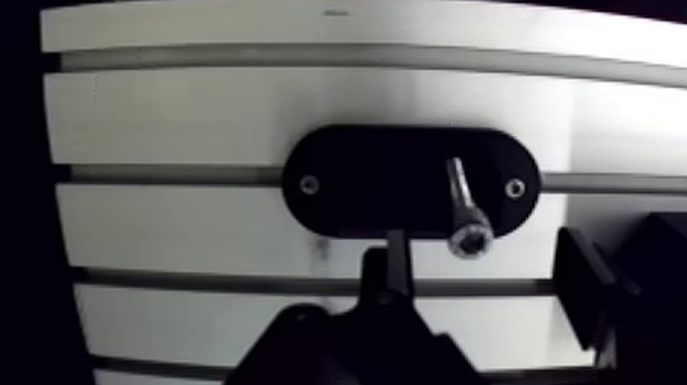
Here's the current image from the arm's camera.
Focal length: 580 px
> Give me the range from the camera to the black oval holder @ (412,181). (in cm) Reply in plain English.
The range from the camera to the black oval holder @ (412,181) is 22.5 cm.
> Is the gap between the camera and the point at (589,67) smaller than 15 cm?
No.
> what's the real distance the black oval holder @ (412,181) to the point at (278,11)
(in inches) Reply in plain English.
The black oval holder @ (412,181) and the point at (278,11) are 3.4 in apart.
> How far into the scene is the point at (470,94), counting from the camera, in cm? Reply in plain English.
The point at (470,94) sits 22.7 cm from the camera.
